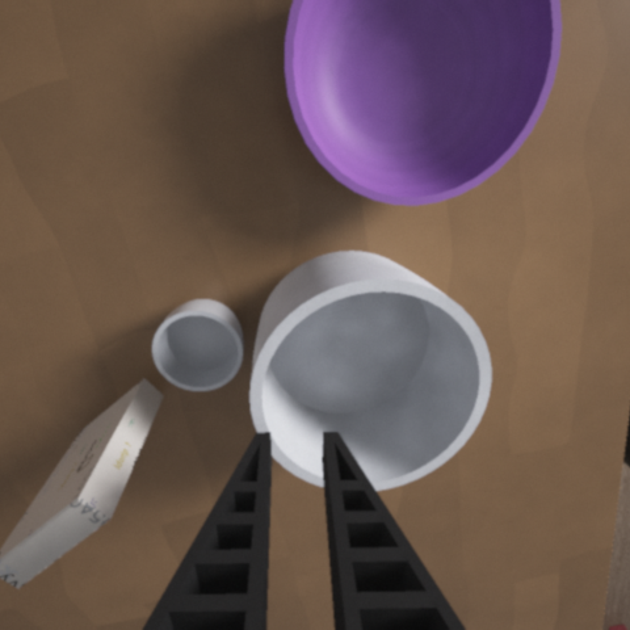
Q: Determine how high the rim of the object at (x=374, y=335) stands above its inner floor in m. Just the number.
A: 0.048
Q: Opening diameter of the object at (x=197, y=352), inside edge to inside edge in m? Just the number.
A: 0.035
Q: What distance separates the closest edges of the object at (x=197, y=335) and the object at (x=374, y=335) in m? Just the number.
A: 0.005
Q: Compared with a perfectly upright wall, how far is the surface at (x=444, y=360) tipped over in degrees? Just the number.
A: 2
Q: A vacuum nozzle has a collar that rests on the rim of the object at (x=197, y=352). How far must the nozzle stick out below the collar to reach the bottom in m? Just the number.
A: 0.016
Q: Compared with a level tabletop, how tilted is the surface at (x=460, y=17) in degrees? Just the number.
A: 25
